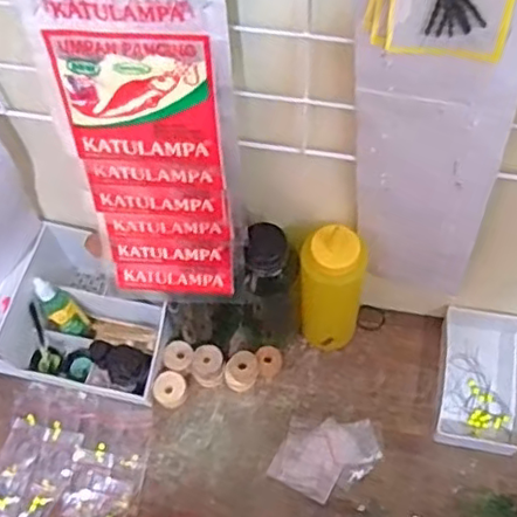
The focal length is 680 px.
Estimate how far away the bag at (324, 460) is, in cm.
69.0
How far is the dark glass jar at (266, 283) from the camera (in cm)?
66.3
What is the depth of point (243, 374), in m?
0.697
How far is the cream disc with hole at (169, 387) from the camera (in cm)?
71.5
